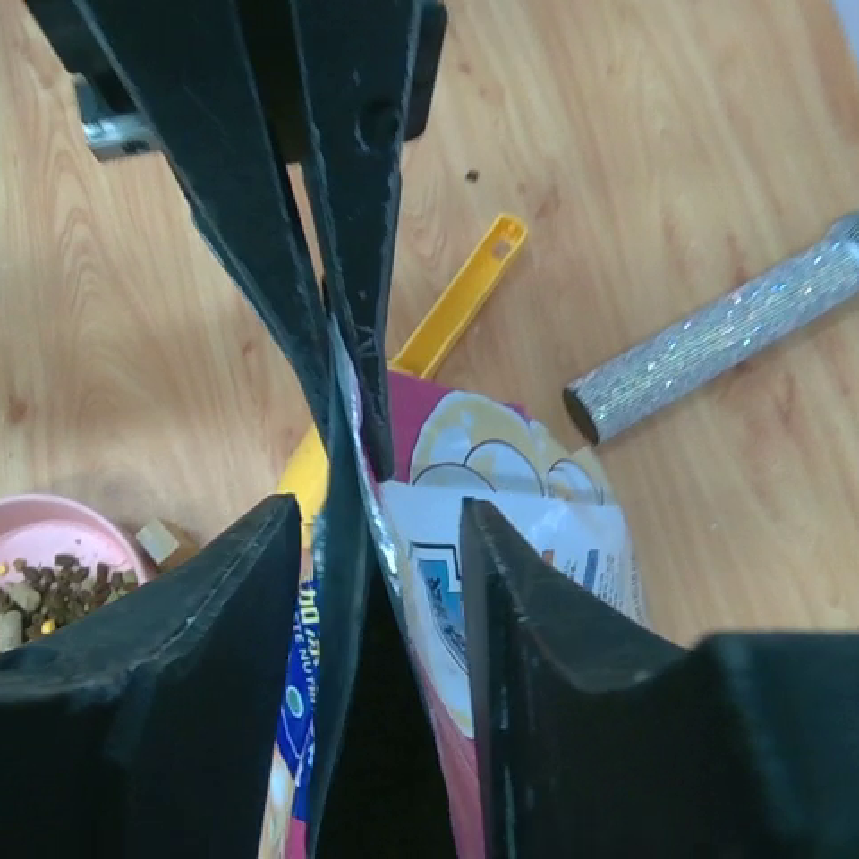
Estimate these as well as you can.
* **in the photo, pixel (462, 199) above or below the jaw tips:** Above.
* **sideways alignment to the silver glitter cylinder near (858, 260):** 10.6 inches to the right.
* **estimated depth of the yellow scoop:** 17.8 inches.
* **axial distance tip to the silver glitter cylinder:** 11.0 inches.
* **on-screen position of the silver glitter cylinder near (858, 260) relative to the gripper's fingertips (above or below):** Above.
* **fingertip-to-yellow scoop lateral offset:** 0.8 inches to the right.
